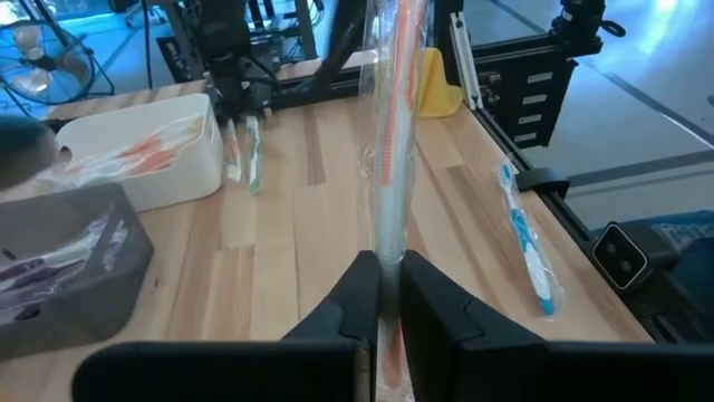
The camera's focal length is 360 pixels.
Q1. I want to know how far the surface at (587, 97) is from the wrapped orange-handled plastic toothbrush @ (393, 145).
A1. Approximately 98.7 inches

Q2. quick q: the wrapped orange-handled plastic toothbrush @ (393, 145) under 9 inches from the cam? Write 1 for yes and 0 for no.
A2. 1

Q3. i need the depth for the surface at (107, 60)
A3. Approximately 122.5 inches

